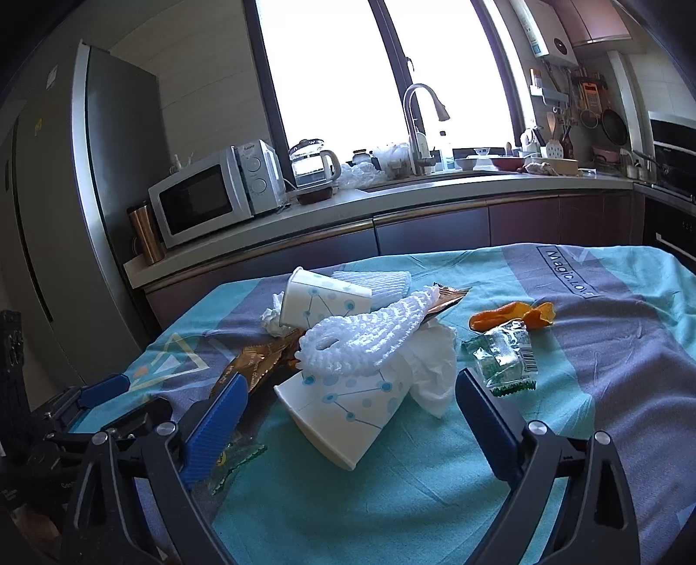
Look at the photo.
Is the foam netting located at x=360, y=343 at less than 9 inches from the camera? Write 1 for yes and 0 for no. 1
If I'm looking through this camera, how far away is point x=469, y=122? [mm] Roughly 1125 millimeters.
